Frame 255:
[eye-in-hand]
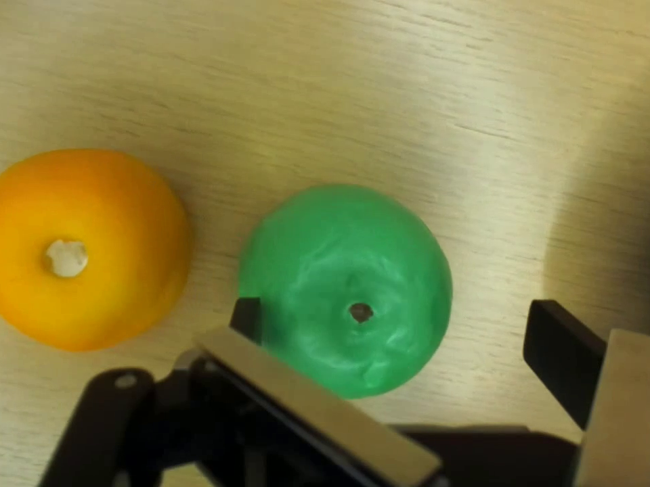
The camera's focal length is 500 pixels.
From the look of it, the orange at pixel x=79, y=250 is 16.6 centimetres from the camera.
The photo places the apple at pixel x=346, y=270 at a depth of 15.6 centimetres.
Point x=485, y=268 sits 23.5 centimetres from the camera.
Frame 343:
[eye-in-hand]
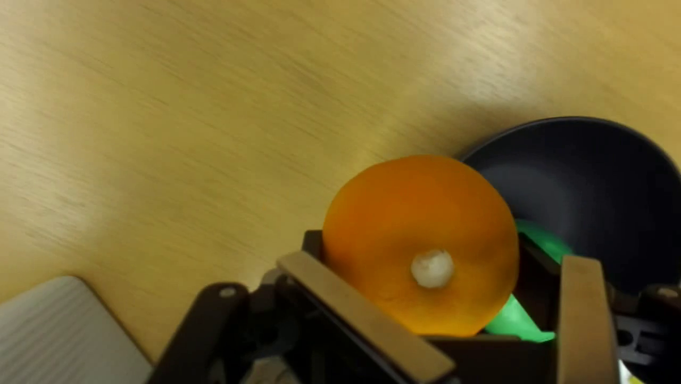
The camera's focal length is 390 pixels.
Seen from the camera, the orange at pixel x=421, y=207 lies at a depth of 12.7 centimetres.
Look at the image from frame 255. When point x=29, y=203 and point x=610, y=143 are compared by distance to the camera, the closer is point x=29, y=203.
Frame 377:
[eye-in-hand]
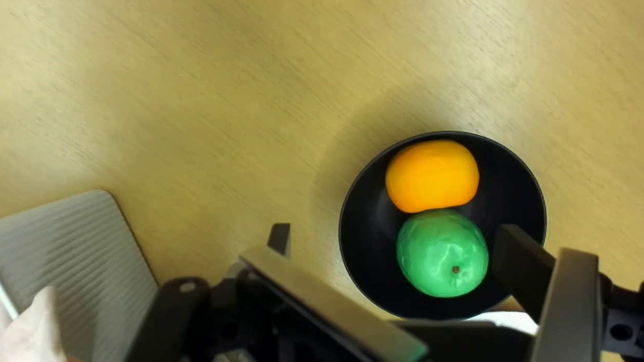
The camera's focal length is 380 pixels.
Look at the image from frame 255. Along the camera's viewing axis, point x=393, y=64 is 21.9 centimetres out.
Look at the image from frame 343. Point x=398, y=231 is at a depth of 12.6 centimetres.
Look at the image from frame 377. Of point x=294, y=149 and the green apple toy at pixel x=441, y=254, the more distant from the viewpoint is point x=294, y=149.
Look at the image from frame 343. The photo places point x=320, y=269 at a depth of 11.4 centimetres.
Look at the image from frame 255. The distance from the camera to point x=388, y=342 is 16.1 centimetres.
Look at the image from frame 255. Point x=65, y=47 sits 20.7 centimetres from the camera.
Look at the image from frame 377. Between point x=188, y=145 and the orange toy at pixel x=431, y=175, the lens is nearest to the orange toy at pixel x=431, y=175.
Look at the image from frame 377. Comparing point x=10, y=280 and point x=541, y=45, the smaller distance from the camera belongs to point x=10, y=280.
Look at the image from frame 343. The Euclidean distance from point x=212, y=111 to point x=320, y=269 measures 19.5 centimetres.
